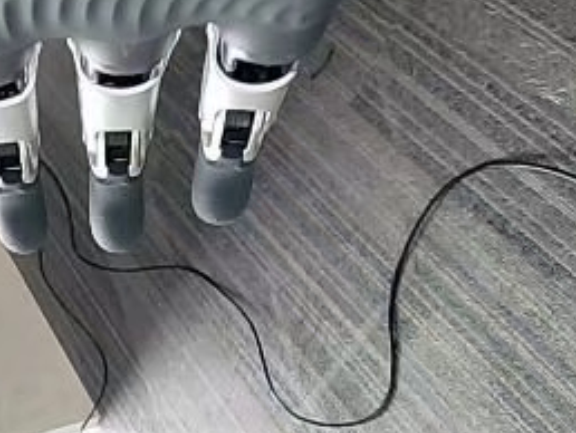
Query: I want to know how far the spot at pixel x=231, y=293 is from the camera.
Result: 1.175 m from the camera.
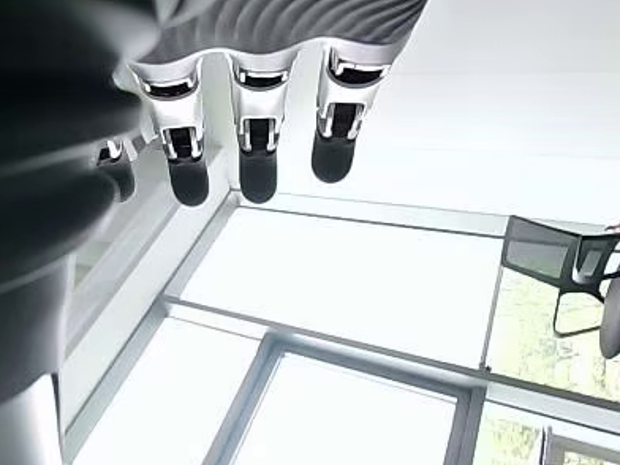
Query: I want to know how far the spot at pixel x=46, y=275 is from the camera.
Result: 0.057 m from the camera.
